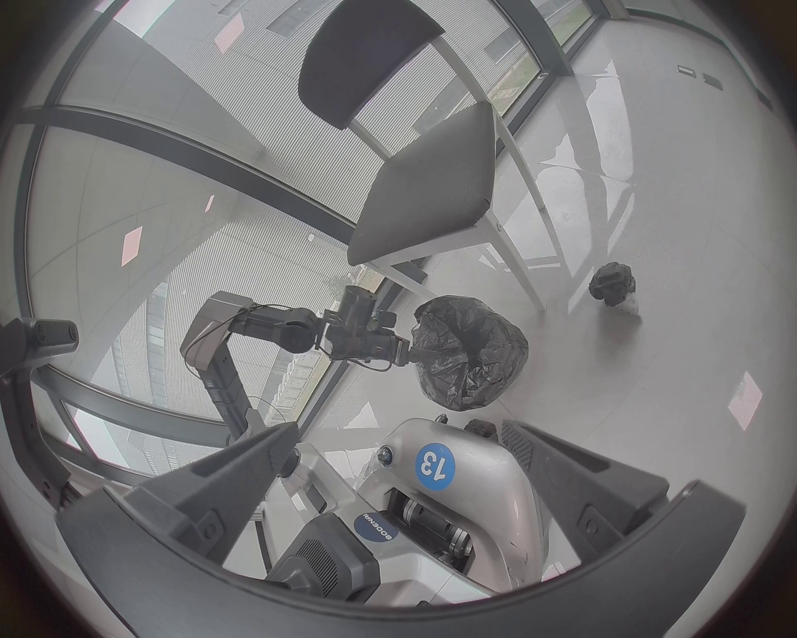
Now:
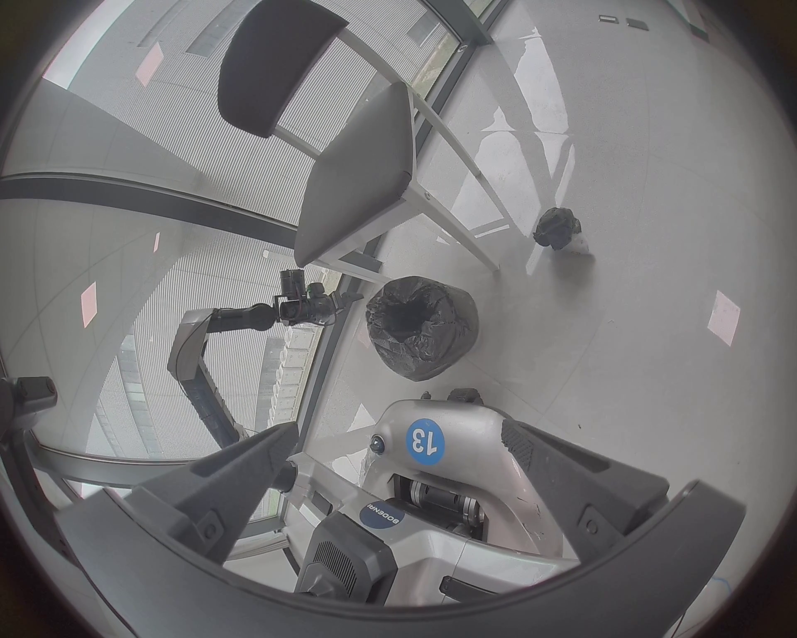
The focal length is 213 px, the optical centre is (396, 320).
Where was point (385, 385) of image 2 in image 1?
[402, 395]
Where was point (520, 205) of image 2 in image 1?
[574, 245]
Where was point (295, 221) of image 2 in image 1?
[354, 217]
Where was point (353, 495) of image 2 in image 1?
[350, 500]
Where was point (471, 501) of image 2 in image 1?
[462, 533]
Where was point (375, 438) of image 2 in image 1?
[384, 448]
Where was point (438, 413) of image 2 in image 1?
[454, 442]
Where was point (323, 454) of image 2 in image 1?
[323, 444]
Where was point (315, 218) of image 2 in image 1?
[377, 221]
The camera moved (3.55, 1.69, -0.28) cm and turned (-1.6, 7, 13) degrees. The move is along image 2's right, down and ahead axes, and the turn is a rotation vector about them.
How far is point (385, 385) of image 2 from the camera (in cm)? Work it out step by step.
In image 1: (402, 395)
Lens distortion: small
Without the rotation = (402, 395) rotated by (1.6, -7, -13) degrees = (392, 388)
Disparity in x = 392 − 385 = 7 px, too small to triangulate
Estimated depth ≈ 84.2 cm
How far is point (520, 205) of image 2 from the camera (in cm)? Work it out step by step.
In image 1: (574, 245)
Lens distortion: too large to triangulate
Estimated depth ≈ 53.7 cm
